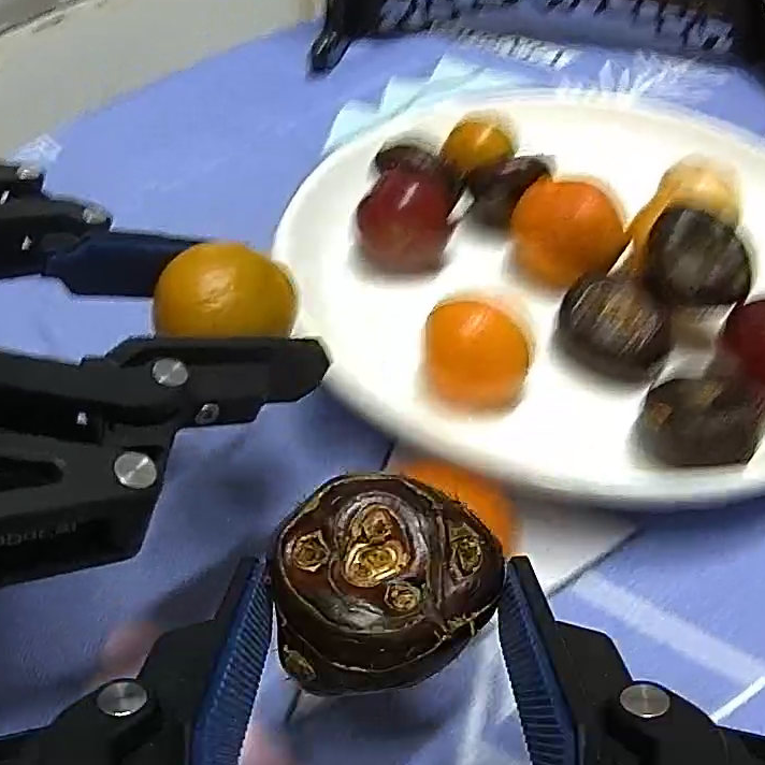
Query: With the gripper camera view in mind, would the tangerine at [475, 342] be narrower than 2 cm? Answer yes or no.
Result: no
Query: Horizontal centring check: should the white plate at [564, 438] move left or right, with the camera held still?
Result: left
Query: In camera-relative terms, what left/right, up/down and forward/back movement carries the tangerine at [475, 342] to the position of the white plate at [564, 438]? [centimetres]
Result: right by 3.0, down by 3.0, forward by 0.8
